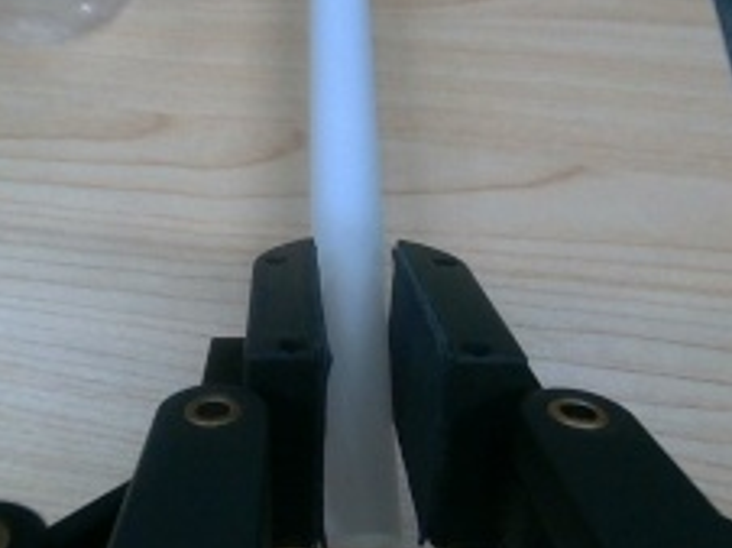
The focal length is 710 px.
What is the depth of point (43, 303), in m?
0.143
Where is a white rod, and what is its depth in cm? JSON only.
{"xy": [344, 157], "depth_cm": 12.6}
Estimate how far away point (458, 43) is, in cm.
18.5
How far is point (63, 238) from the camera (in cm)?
15.1
